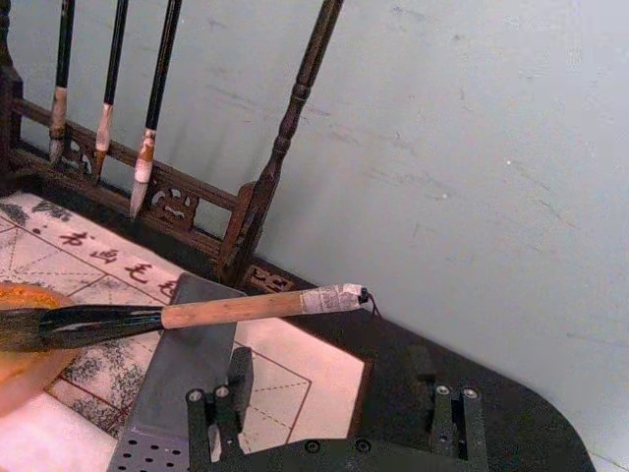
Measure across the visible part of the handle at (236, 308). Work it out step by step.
True size: about 11.2 cm
Opposite edges: (161, 316), (362, 295)
Size in pixels = sqrt((362 - 161)^2 + (316 - 295)^2) = 202 px
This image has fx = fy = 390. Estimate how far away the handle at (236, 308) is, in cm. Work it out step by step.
Distance = focal length * true size / size in pixels = 390 * 11.2 / 202 = 21.6 cm
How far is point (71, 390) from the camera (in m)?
0.240
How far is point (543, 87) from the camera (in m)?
0.329
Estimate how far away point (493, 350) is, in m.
0.428
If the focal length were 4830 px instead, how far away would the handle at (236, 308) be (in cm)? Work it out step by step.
Distance = focal length * true size / size in pixels = 4830 * 11.2 / 202 = 267.8 cm
